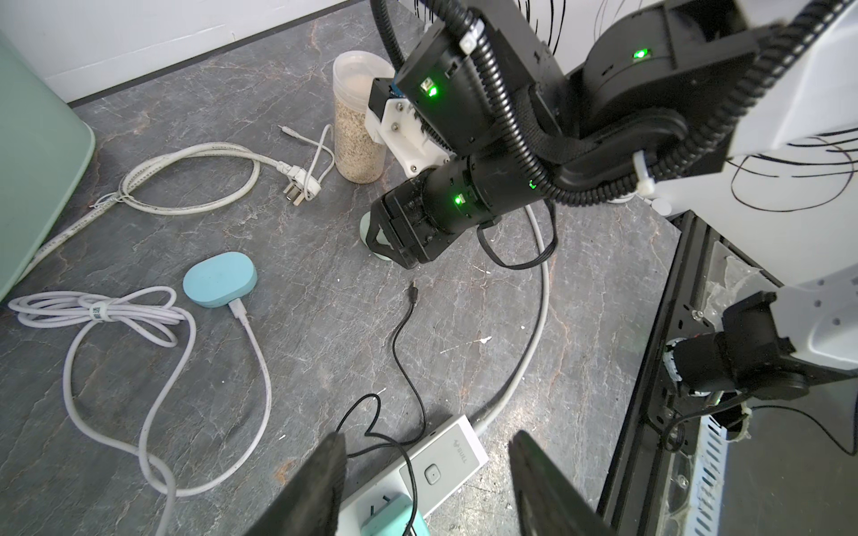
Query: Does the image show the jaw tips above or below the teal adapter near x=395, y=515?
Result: above
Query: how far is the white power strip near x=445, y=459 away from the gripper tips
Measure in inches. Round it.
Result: 8 inches
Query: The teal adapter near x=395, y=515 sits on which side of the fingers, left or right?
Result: left
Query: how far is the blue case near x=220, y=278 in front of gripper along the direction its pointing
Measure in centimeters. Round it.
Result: 19 centimeters
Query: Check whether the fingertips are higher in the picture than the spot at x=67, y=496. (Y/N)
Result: Y
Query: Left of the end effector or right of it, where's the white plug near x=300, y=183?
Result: left
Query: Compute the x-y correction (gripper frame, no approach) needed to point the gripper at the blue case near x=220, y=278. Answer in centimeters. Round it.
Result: left 20 centimeters; down 5 centimeters
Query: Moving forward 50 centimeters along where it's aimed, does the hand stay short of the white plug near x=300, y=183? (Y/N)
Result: N
